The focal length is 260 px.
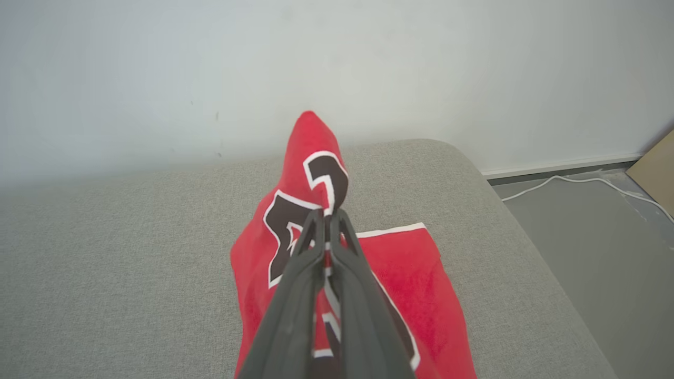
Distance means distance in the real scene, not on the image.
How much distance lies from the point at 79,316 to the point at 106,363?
6.6 cm

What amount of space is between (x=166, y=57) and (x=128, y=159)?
10.11 inches

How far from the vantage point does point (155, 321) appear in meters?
0.253

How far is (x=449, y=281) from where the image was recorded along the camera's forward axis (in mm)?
264

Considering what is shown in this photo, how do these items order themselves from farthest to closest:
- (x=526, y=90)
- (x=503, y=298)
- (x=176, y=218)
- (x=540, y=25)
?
(x=526, y=90) > (x=540, y=25) > (x=176, y=218) > (x=503, y=298)

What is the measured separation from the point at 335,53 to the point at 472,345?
1.465 feet

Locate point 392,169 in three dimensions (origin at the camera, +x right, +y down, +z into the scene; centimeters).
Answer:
(8.8, -2.8, 40.2)

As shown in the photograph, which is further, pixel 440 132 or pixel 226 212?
pixel 440 132

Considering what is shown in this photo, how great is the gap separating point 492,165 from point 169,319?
2.634 feet

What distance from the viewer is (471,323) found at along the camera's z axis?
258mm

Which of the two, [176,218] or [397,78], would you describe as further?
[397,78]

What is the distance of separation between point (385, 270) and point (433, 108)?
0.424 m

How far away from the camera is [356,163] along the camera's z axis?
407mm

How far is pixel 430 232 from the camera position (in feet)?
1.066

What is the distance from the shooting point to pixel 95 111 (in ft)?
1.448

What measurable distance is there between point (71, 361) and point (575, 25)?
865 mm

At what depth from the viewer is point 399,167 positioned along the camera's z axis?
0.406 m

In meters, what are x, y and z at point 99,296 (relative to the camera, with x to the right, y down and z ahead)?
(-0.256, 0.118, 0.268)

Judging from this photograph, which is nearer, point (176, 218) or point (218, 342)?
point (218, 342)

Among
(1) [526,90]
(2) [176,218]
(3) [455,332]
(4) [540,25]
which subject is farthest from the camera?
(1) [526,90]

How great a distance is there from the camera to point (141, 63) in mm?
399

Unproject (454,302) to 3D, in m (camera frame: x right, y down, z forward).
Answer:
(0.114, 0.111, 0.247)

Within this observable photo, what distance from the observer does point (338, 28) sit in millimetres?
408
